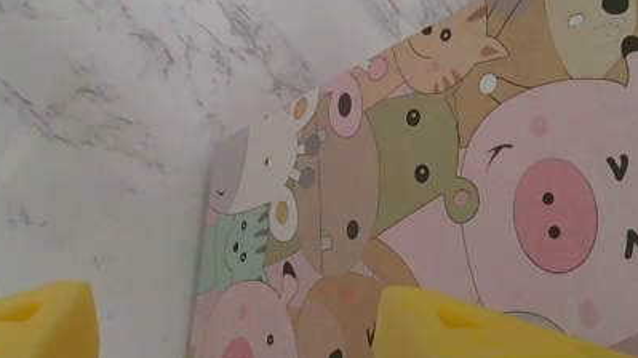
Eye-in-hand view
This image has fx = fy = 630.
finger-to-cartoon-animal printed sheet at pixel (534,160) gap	9 cm
